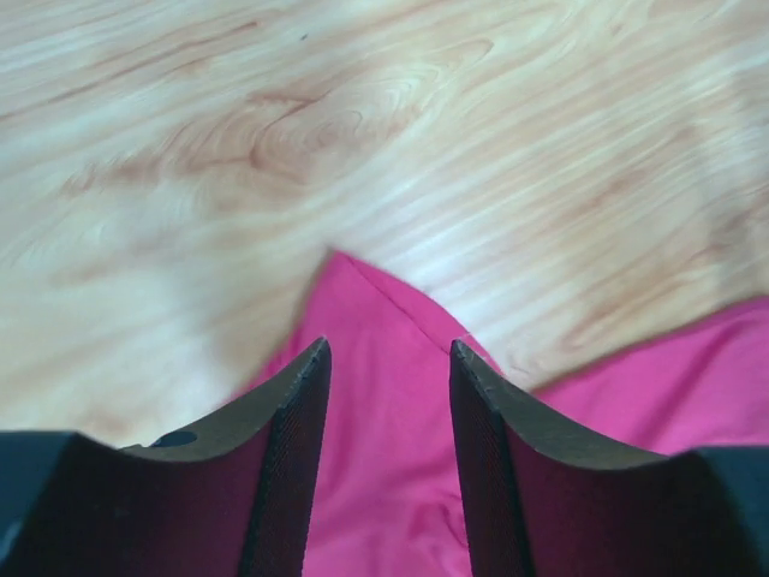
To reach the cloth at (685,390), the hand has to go right.
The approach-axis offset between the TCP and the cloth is 9 cm.
